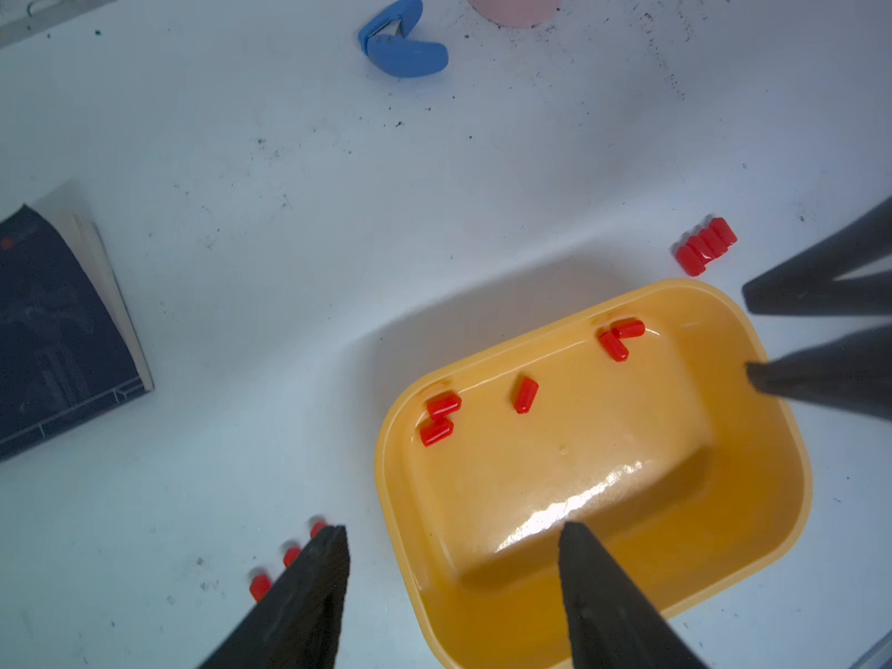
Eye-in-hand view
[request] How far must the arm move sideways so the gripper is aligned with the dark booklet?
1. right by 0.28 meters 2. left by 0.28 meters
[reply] 2
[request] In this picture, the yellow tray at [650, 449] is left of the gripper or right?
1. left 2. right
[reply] 2
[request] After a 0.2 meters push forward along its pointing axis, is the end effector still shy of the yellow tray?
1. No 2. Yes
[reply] 1
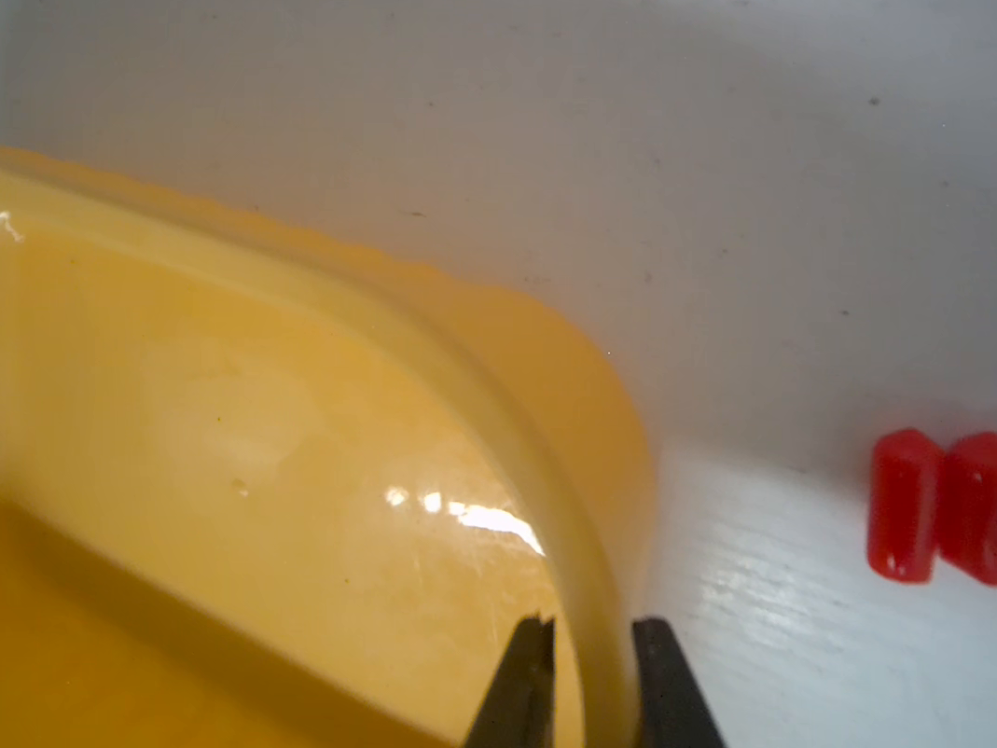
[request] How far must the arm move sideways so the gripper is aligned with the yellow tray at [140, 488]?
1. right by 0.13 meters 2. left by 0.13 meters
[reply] 2
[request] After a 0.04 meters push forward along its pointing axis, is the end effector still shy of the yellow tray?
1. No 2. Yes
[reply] 2
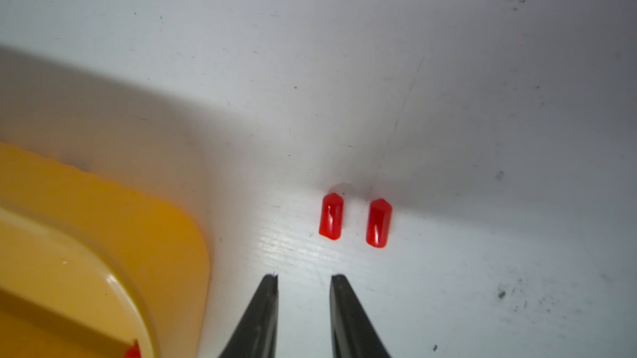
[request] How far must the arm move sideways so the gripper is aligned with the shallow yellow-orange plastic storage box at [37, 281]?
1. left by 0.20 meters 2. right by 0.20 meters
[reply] 1
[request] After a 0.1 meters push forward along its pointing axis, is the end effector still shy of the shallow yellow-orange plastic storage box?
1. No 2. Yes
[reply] 1
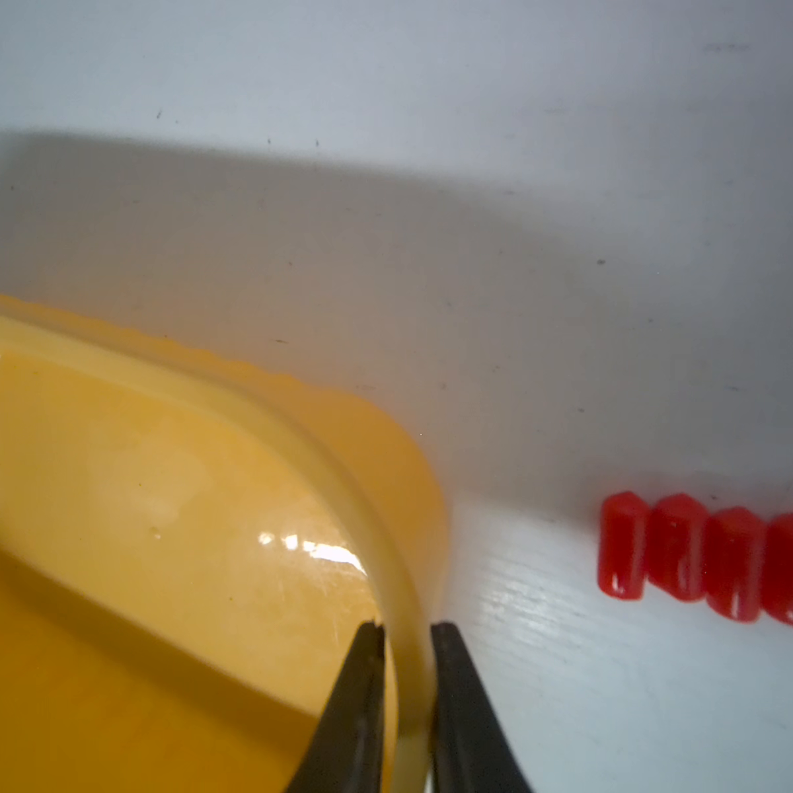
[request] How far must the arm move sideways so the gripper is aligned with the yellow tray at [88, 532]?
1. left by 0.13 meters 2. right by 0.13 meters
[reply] 1
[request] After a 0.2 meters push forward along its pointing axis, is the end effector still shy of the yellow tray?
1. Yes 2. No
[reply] 2
